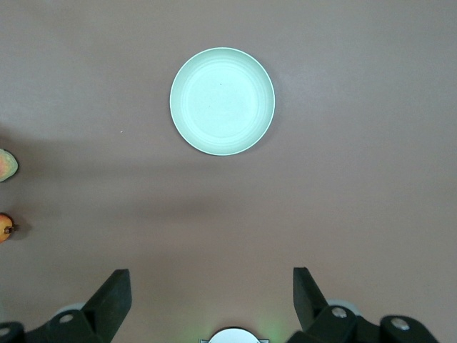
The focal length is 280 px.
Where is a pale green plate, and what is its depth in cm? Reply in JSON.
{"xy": [223, 92], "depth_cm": 60.4}
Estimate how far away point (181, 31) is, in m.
0.587
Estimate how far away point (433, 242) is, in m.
0.655
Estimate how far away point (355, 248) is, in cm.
66.4
